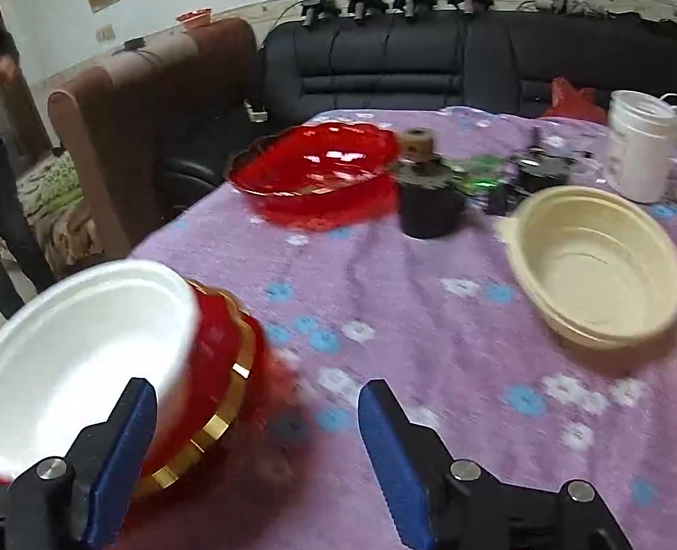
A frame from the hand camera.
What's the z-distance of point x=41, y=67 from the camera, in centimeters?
Its depth is about 224.4 centimeters.

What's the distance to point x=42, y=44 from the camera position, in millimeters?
It's about 2093 millimeters away.

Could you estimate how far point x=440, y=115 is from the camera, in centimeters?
I'd say 62.4 centimeters.

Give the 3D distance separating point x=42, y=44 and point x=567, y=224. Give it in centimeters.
327.9 centimeters

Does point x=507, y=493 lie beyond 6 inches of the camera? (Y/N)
N

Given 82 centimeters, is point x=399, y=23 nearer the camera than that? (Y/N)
N

